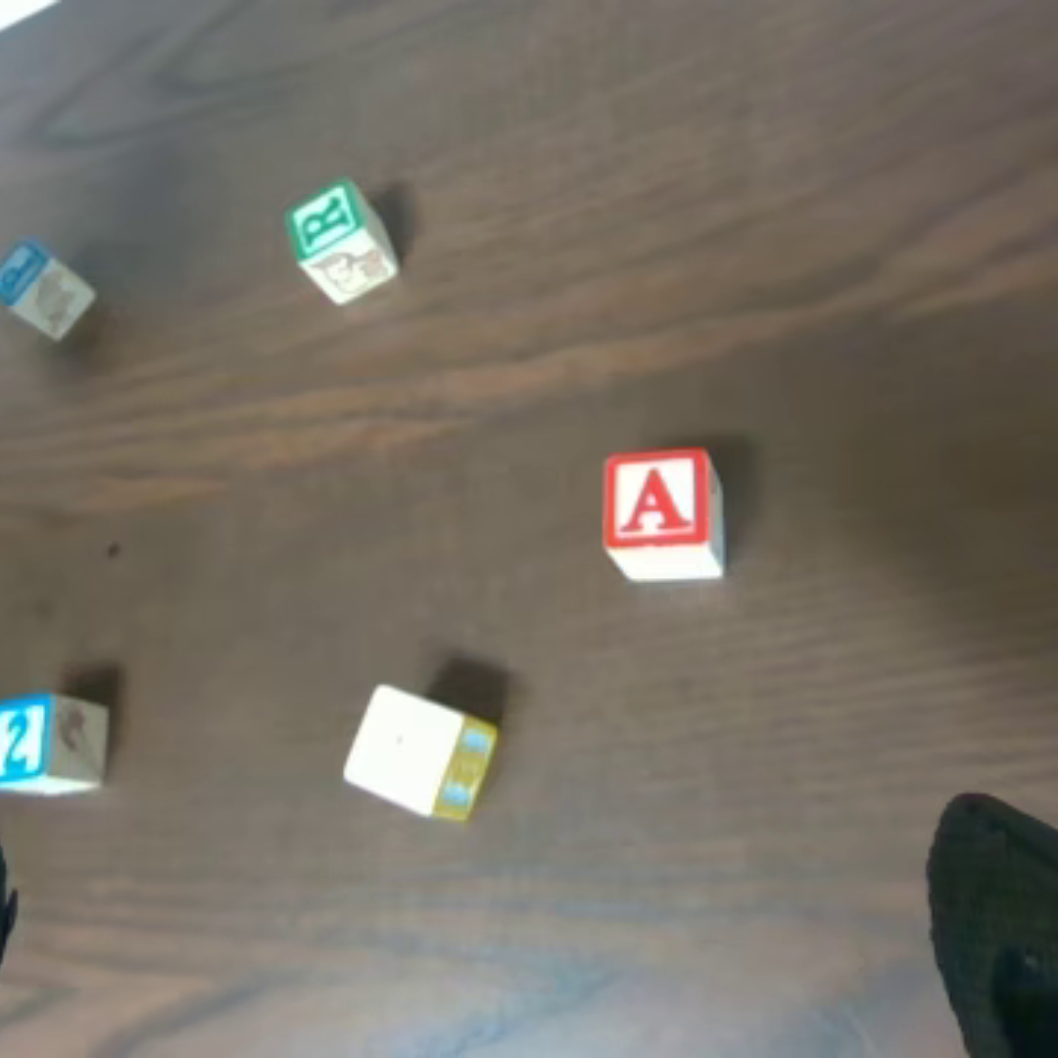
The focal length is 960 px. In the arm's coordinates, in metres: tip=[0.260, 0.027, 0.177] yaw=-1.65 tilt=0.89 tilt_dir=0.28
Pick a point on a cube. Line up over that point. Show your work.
Cube: at (424, 745)
Spot straight below the gripper: (735, 903)
Gap right in the image ~ -0.080 m
Gap up in the image ~ 0.043 m
Image right, in the arm's axes = (cos(yaw), sin(yaw)) = (cos(-1.65), sin(-1.65)) = (-0.079, -0.997)
Image up, in the arm's axes = (-sin(yaw), cos(yaw)) = (0.997, -0.079)
Move = gap right * image right + gap up * image up = -0.080 * (-0.079, -0.997) + 0.043 * (0.997, -0.079) = (0.049, 0.076) m
Target = tip + move = (0.260, 0.027) + (0.049, 0.076) = (0.309, 0.103) m
Length of the move = sqrt(0.049**2 + 0.076**2) = 0.090 m
Already lined up (within 0.02 m)? 0.090 >= 0.02, so no
